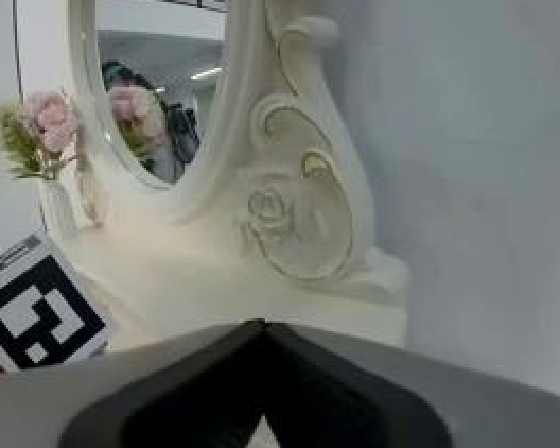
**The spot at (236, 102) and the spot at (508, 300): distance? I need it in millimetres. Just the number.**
320

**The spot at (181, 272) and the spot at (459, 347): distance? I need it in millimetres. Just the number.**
345

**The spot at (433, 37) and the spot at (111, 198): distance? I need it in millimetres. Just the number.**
575

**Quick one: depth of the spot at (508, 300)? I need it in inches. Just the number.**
10.5

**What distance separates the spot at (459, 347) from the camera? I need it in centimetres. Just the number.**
30.8

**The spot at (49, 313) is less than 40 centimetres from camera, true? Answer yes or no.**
yes

